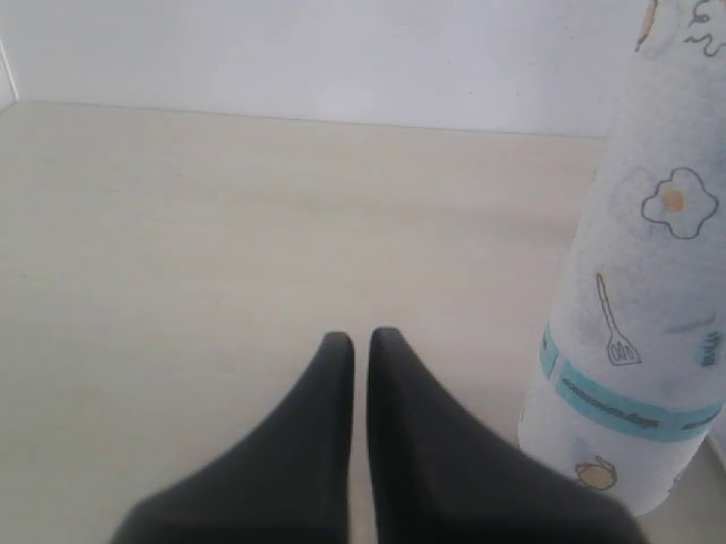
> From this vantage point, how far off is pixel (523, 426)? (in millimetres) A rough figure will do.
approx. 303 mm
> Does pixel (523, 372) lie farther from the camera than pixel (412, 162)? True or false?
false
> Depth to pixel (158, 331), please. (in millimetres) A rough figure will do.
approx. 374 mm
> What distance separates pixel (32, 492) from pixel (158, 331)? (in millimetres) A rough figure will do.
approx. 119 mm
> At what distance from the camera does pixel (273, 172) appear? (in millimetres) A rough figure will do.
approx. 566 mm
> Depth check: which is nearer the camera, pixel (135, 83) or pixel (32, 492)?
pixel (32, 492)
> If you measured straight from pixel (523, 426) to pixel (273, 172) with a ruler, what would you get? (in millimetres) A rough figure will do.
approx. 360 mm
